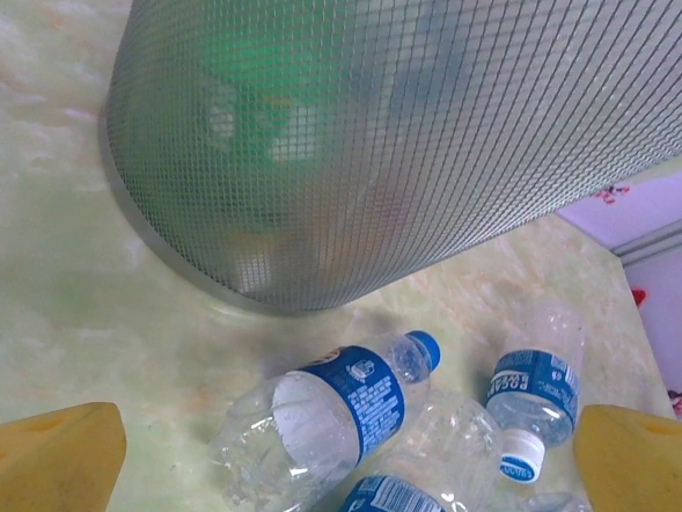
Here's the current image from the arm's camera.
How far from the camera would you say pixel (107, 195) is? 24.2 centimeters
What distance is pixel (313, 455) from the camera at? 19.1 centimeters
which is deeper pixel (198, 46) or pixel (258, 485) Pixel (258, 485)
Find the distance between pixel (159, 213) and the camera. 22.8 centimeters
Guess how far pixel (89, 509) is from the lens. 8.5 centimeters
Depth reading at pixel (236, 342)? 25.4 centimeters
